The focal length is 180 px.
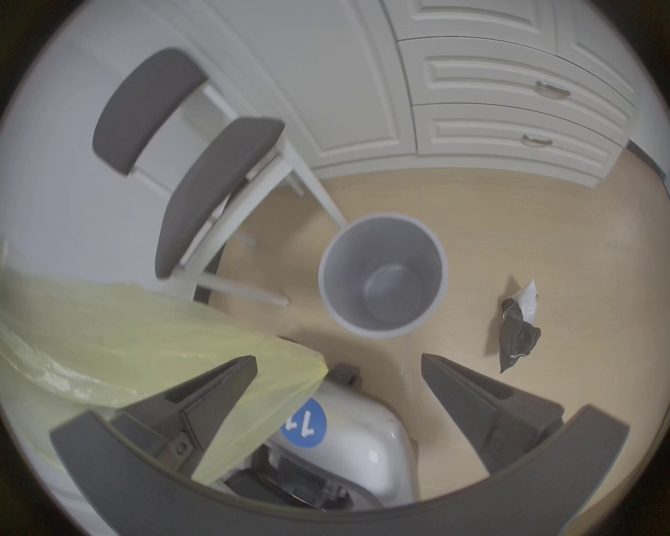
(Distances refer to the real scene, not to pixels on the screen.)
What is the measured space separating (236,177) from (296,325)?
0.499 meters

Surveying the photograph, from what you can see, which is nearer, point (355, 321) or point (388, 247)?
point (355, 321)

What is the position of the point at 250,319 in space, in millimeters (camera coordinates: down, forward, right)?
(216, 708, -360)

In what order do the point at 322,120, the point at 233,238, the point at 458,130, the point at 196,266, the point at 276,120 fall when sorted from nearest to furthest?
the point at 276,120
the point at 196,266
the point at 458,130
the point at 322,120
the point at 233,238

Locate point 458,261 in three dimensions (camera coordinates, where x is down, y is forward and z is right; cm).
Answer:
(-2.2, 46.0, 35.3)

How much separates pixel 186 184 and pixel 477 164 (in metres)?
0.906

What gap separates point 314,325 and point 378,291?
9.28 inches

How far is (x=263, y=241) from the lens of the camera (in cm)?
81.1

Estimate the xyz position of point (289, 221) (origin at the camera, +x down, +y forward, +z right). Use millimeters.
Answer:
(-210, 777, -201)

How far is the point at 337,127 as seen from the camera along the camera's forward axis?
19.54 inches

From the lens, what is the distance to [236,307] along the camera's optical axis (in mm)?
761

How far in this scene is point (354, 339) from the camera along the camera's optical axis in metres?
0.517

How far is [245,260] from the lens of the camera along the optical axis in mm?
827

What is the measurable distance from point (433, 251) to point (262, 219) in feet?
2.702

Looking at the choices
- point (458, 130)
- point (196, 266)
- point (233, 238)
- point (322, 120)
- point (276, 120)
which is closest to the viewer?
point (276, 120)

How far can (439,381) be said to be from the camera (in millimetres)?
72

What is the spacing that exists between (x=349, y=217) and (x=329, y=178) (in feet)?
0.835

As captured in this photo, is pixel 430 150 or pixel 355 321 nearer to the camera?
pixel 355 321

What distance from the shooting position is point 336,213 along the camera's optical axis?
0.473 metres

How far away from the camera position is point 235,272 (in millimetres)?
836

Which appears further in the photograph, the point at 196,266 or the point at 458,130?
the point at 458,130

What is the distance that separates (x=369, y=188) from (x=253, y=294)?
0.558 meters

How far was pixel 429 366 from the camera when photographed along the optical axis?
0.081 meters
